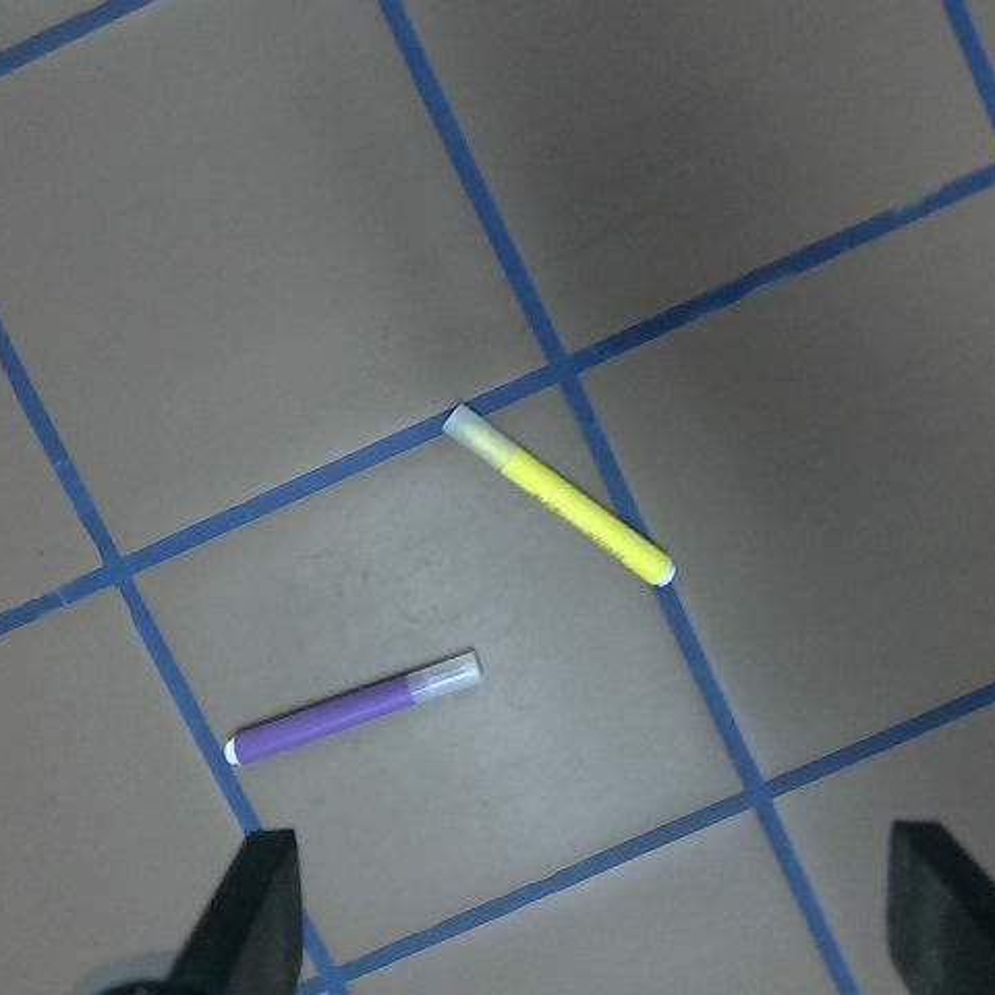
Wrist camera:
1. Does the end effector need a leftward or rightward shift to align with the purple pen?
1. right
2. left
2.
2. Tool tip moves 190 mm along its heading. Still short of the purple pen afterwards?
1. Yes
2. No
1.
